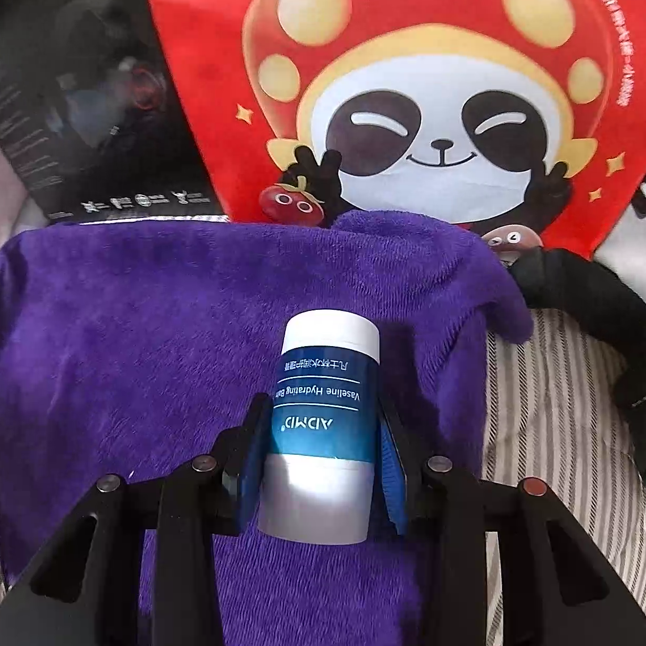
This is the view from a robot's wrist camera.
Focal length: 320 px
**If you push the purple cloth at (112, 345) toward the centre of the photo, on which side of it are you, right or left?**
left

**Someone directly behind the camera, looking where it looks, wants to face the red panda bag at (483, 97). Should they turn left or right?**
right

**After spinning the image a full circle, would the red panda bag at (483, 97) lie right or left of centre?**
right

